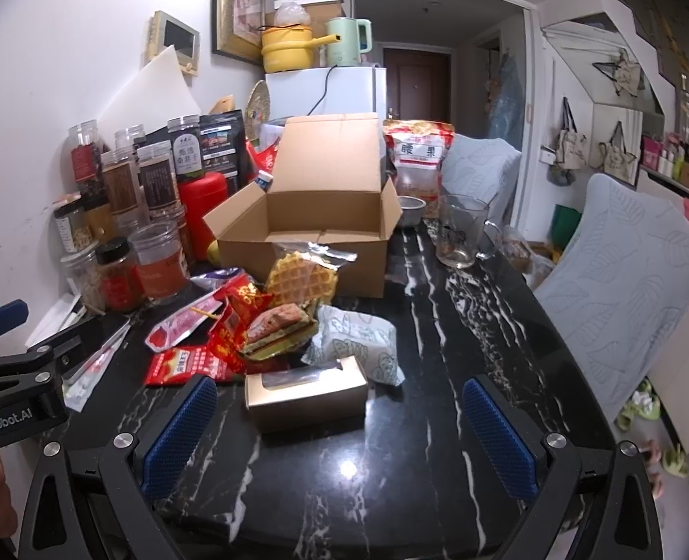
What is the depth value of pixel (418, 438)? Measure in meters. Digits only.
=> 0.230
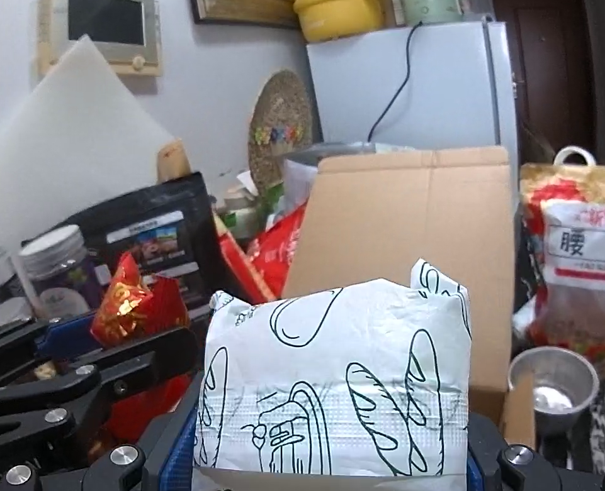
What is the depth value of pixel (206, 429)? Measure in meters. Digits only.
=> 0.080
